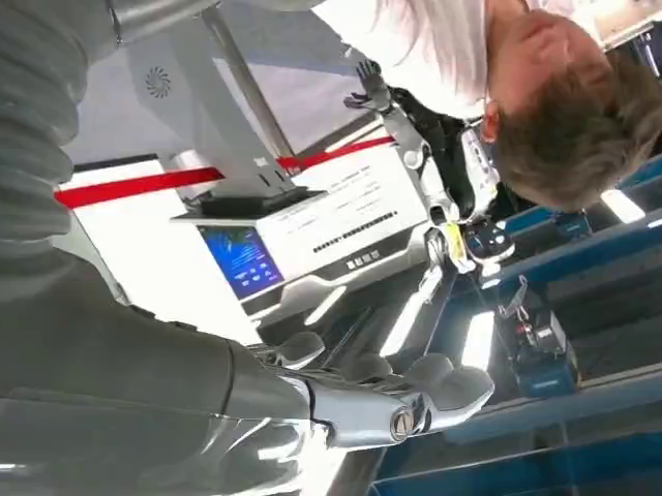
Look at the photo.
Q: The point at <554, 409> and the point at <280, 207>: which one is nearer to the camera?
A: point at <280, 207>
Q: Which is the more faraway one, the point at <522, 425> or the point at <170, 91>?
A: point at <522, 425>
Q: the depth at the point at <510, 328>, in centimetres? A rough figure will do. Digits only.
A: 214
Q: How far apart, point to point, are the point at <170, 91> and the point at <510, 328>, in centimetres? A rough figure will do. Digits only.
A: 179
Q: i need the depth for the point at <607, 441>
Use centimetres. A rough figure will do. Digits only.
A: 193
